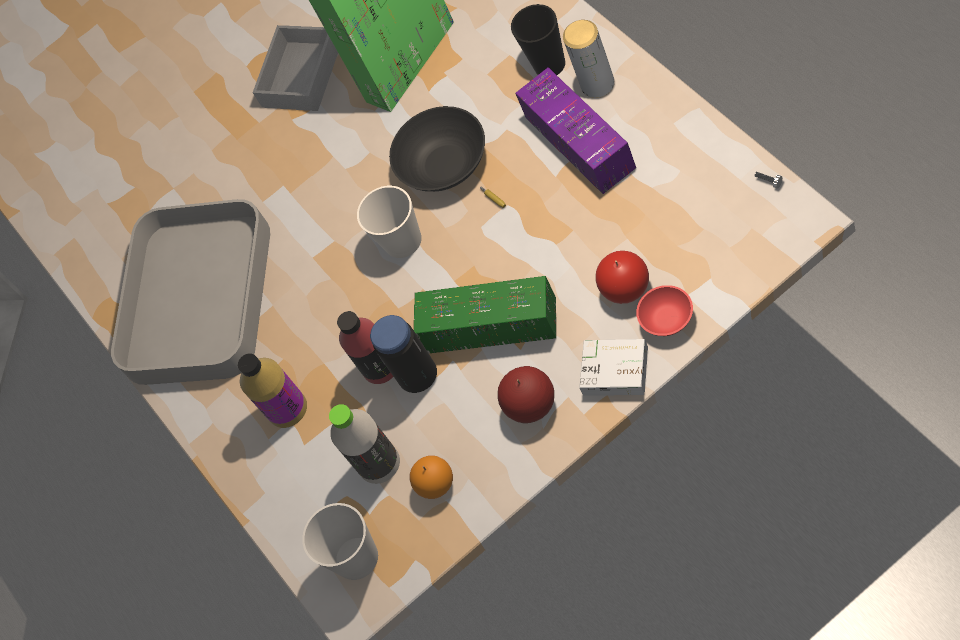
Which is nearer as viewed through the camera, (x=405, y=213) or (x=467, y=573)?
(x=405, y=213)

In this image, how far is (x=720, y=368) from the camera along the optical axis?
3.059 metres

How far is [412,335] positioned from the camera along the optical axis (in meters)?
2.309

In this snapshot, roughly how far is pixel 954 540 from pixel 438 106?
1.124 metres

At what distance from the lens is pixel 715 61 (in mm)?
3384

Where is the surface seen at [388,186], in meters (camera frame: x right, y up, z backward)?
(-0.136, 0.198, -2.477)

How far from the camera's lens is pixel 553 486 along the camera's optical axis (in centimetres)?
229.5

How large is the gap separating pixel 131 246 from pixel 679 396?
3.427ft

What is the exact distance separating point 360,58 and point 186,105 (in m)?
0.395

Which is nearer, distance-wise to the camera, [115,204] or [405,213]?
[405,213]

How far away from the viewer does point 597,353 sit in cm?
232.4

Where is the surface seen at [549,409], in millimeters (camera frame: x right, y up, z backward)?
(96, -123, -2302)

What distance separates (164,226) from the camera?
2670 mm

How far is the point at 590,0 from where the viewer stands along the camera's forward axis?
3545 millimetres

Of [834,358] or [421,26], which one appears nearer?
[421,26]

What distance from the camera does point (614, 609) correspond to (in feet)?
9.504

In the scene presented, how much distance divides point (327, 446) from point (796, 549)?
0.914 m

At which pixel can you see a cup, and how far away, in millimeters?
(539, 37), 2598 millimeters
